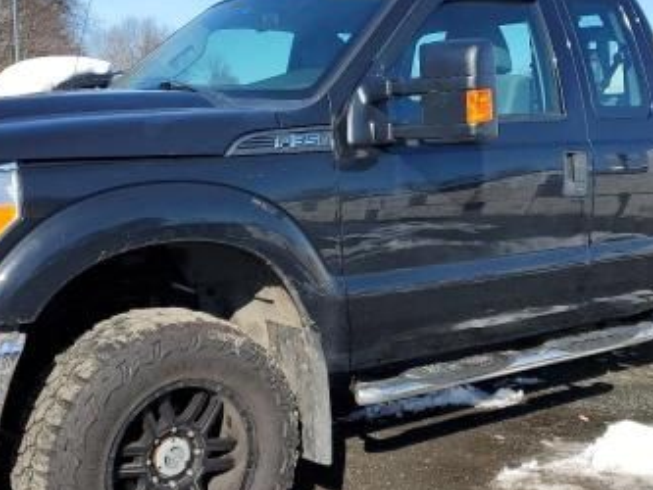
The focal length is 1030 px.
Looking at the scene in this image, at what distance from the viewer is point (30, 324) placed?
9.57 ft

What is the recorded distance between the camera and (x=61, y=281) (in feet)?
9.53

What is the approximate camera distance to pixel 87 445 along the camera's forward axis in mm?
2982

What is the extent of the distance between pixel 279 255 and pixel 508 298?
1182mm

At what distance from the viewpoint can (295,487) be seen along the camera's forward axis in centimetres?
428

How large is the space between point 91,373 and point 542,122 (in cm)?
216

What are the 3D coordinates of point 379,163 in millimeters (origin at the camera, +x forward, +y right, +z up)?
(3590, 183, 281)

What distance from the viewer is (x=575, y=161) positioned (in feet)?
14.1

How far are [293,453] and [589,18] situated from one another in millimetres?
2486

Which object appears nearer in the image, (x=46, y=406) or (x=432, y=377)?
(x=46, y=406)

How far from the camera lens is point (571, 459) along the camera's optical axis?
462cm

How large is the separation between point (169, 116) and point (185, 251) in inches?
19.1

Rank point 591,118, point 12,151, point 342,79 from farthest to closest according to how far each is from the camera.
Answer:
point 591,118
point 342,79
point 12,151

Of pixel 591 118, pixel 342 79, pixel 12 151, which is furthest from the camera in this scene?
pixel 591 118

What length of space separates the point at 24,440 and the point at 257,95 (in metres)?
1.48

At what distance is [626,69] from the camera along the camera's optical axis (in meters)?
4.77

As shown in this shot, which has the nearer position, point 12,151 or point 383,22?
point 12,151

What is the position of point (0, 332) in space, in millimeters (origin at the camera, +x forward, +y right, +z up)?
(2865, -909, -244)

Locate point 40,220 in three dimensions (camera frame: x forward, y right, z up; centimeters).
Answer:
(287, -80, 7)

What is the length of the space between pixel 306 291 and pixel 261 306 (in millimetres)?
303

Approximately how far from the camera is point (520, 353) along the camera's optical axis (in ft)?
13.9

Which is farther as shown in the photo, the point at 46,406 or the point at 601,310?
the point at 601,310

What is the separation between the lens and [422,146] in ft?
12.2
